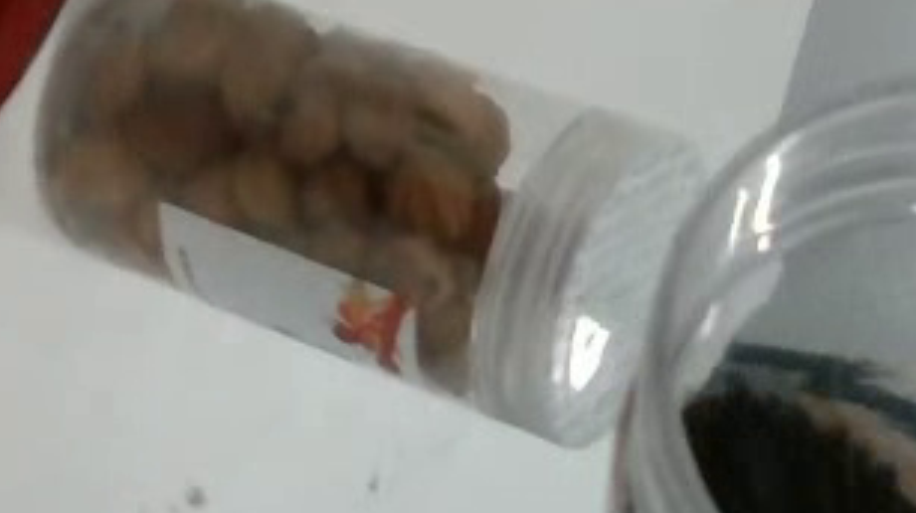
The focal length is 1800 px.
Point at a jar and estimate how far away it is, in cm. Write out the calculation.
Pixel: (449, 225)
Edges: (301, 337), (404, 48)
Size in pixels = sqrt((404 - 301)^2 + (337 - 48)^2) = 307 px
True size ≈ 6.0 cm
Distance from the camera = focal length * true size / size in pixels = 1800 * 6.0 / 307 = 35.2 cm
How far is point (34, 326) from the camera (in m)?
0.38
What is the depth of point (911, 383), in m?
0.18
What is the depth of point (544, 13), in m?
0.54
